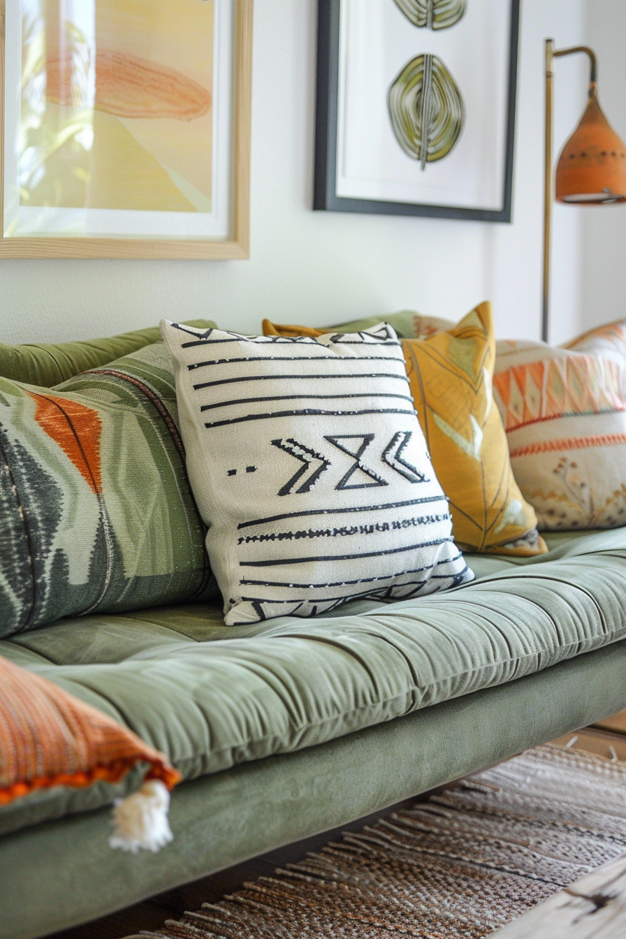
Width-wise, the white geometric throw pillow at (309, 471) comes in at 0.5 meters.
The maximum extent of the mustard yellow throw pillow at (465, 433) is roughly 0.4 meters.
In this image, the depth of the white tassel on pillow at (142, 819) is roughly 1.7 meters.
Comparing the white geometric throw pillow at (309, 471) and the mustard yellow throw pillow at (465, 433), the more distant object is the mustard yellow throw pillow.
